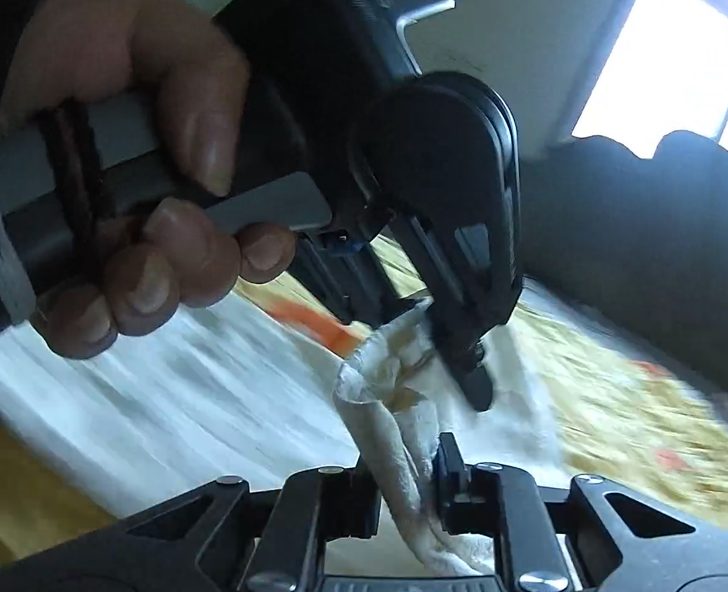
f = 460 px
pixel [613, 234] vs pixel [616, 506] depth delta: 126.3 cm
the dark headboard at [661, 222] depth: 128.4 cm
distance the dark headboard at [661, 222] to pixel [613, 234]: 18.4 cm
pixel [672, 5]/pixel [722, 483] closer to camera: pixel [722, 483]
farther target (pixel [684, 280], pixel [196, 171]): pixel [684, 280]
